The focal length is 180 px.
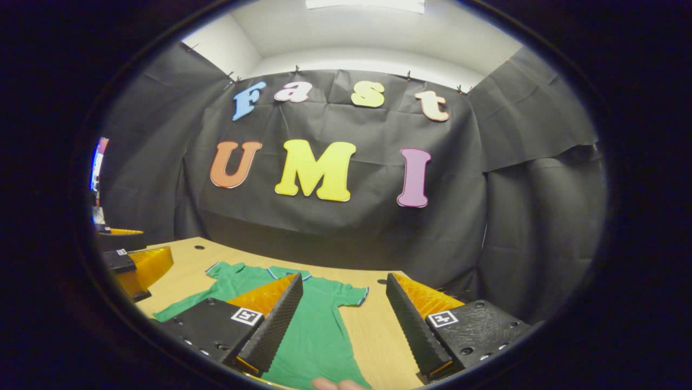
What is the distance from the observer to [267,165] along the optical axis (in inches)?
30.40

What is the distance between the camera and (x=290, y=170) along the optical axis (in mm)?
774

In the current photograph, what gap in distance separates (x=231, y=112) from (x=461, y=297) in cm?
185.1

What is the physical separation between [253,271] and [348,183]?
22.76 inches

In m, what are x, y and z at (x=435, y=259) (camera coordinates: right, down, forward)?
(0.429, 0.329, 0.717)

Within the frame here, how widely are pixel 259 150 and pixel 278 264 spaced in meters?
0.63

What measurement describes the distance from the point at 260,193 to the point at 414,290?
2.603 feet

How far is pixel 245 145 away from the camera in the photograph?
2.525 ft

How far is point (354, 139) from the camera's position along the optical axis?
81.1cm

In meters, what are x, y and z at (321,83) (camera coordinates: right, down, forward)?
(-0.167, -0.873, 0.890)

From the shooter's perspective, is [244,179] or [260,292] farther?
[244,179]

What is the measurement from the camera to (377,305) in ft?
1.47

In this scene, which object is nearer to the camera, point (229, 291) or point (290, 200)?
point (229, 291)

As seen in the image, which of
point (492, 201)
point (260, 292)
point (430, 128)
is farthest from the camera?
point (430, 128)

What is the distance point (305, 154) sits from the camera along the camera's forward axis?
789mm

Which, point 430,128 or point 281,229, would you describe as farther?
point 430,128

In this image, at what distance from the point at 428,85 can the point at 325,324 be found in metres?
1.57

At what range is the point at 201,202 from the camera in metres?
0.69

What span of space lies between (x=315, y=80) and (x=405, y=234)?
3.925 feet

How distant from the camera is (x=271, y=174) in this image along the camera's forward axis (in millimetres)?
766

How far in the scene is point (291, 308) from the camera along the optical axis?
0.10 metres

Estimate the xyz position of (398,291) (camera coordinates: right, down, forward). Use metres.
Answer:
(0.038, 0.077, 0.108)

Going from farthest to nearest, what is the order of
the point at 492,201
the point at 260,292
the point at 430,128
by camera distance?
the point at 430,128, the point at 492,201, the point at 260,292
